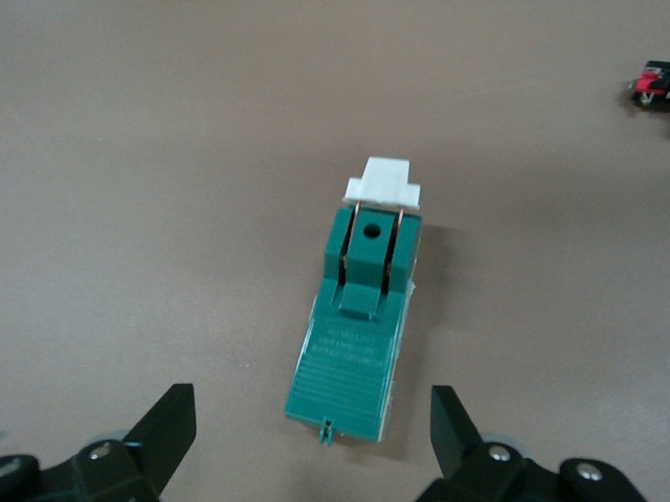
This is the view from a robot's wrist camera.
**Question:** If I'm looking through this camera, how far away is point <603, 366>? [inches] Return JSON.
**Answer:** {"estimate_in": 8.0}

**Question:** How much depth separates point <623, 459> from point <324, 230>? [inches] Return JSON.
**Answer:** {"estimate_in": 2.9}

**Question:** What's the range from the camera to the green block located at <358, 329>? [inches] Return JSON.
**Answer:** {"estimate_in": 7.6}

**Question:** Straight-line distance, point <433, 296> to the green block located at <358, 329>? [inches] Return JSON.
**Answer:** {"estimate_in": 2.3}

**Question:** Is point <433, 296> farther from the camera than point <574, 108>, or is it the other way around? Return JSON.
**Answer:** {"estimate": "point <574, 108>"}

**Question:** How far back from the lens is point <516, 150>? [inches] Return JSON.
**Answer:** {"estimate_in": 10.7}

